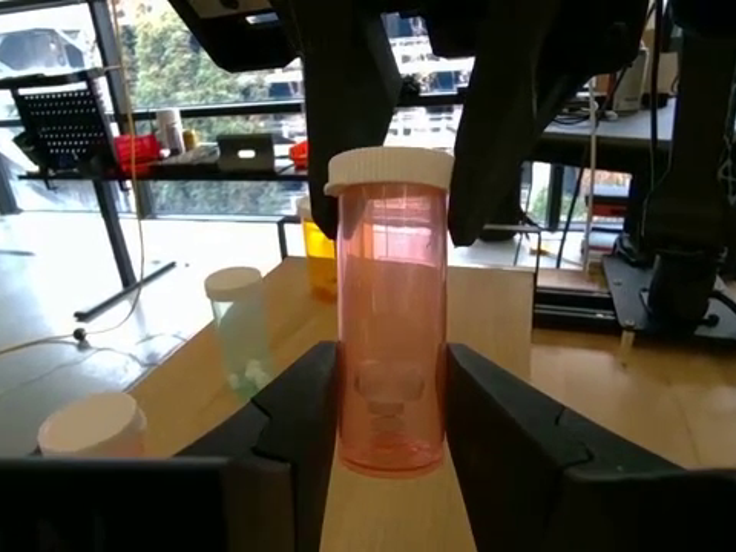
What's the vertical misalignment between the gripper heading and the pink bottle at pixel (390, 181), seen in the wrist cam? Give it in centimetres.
4.0 up

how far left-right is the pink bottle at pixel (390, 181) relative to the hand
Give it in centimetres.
0.2 left

